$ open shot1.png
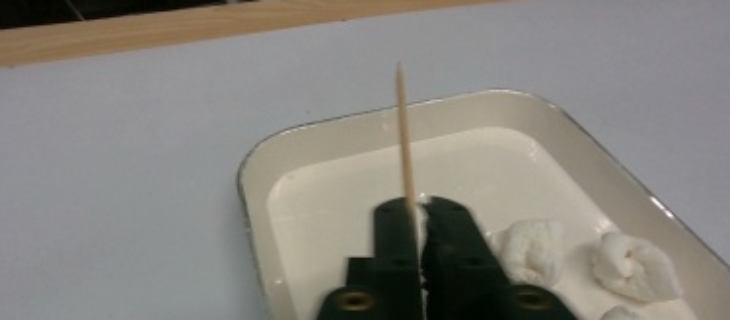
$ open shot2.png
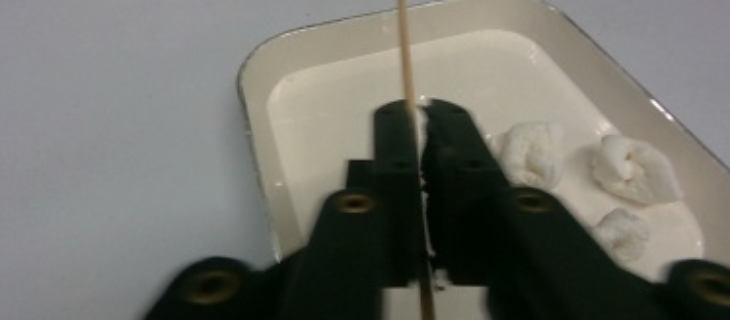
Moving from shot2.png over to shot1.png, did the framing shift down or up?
Up.
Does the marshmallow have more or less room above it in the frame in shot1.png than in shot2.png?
More.
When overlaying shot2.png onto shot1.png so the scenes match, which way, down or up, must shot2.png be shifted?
Down.
